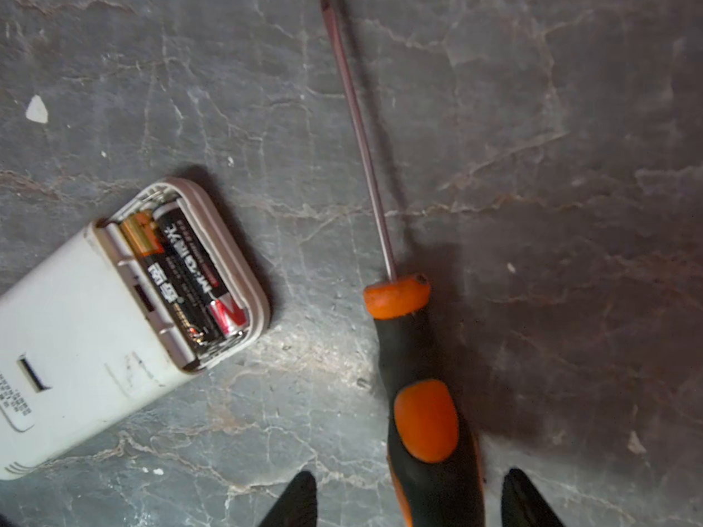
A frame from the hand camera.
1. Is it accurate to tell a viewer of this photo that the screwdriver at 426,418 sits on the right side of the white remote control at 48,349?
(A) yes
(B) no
A
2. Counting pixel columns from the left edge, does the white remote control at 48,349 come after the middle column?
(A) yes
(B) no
B
